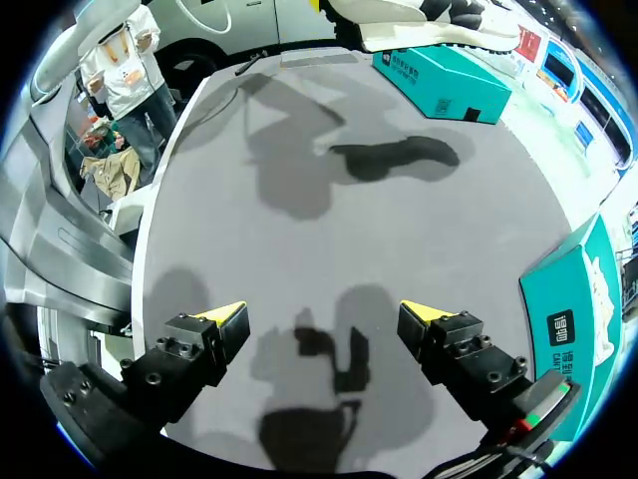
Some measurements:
Distance, the surface at (474, 285) to the surface at (319, 271) (cm)? No need to be exact.
Answer:
22 centimetres.
quick q: the surface at (319, 271) under 60 centimetres from the cam? Write 1 for yes and 0 for no.
Answer:
1
What's the camera's distance to the surface at (286, 318) (cm)? No need to be exact.
Answer:
23 centimetres.
Distance, the surface at (290, 234) to the surface at (286, 318) (cm)? No need to be exact.
Answer:
11 centimetres.
Work out how far the surface at (457, 265) is from the camera's viewpoint. Measure in cm. No need to be exact.
Answer:
25 centimetres.
How far is the surface at (423, 319) from where the picture was taken (cm)? No need to be exact.
Answer:
8 centimetres.
Can you tell me whether the surface at (349, 303) or the surface at (290, 234) is closer to the camera?
Answer:
The surface at (349, 303).
